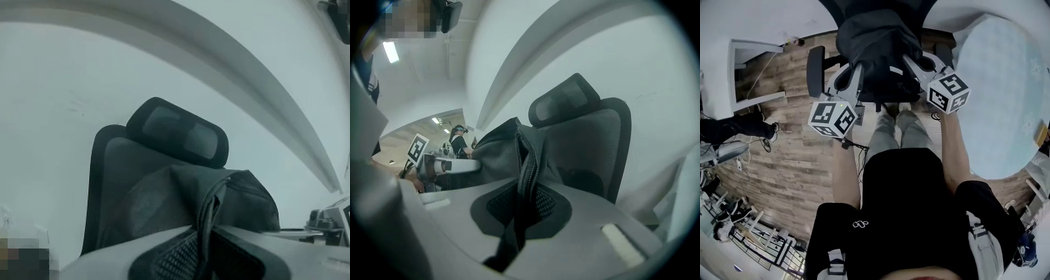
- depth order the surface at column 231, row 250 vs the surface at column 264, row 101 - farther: the surface at column 264, row 101
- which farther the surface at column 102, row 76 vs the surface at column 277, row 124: the surface at column 277, row 124
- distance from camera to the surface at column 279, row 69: 469 mm
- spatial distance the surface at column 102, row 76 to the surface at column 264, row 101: 842 mm
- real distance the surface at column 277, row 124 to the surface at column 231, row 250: 926 mm
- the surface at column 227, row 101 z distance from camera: 610 mm
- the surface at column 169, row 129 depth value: 476 mm
